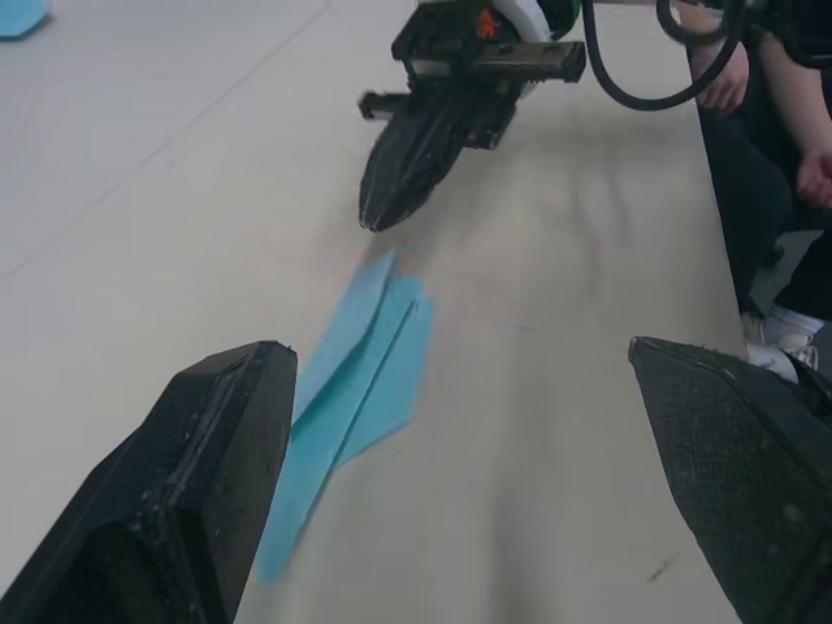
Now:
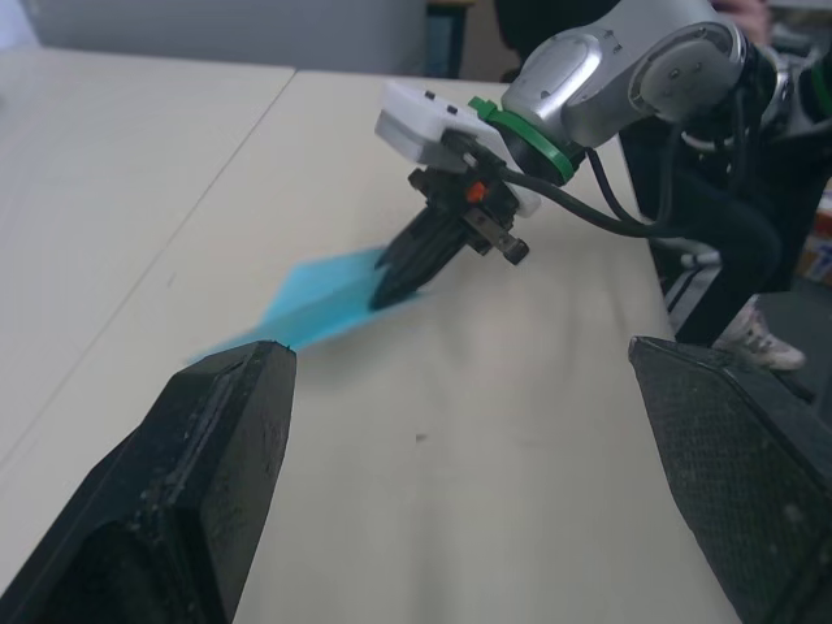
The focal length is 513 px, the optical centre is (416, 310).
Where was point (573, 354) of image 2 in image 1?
[564, 260]
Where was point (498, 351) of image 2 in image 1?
[479, 254]
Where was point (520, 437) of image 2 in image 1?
[487, 337]
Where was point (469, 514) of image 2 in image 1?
[416, 407]
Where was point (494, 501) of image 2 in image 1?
[446, 397]
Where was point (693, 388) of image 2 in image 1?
on the gripper
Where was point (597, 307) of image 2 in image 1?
[600, 216]
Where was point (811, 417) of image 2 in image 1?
on the gripper
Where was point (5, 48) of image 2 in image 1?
out of view
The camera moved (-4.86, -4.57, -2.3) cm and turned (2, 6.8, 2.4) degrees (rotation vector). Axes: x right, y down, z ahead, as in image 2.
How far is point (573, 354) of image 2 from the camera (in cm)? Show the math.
Same point in image 1: (564, 260)
Lens distortion: small
With the camera's turn undone = (564, 260) rotated by (-2, -6.8, -2.4) degrees = (498, 274)
Disparity in y = 274 - 354 = -80 px
Pixels from centre = 274 - 310 = -36 px
Depth = (focal length * move down - pixels from centre * move ahead) / disparity = (513 * (-4.57) - (-36) * (-2.3)) / (-80) = (-2344.41 - 82.8) / (-80) = -2427.21 / (-80) = 30.3 cm
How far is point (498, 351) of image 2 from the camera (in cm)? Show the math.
Same point in image 1: (479, 254)
Lens distortion: small
With the camera's turn undone = (479, 254) rotated by (-2, -6.8, -2.4) degrees = (416, 271)
Disparity in x = 416 - 498 = -82 px
Pixels from centre = 416 - 416 = 0 px
Depth = (focal length * move right - pixels from centre * move ahead) / disparity = (513 * (-4.86) - 0 * (-2.3)) / (-82) = (-2493.18 - 0) / (-82) = -2493.18 / (-82) = 30.4 cm
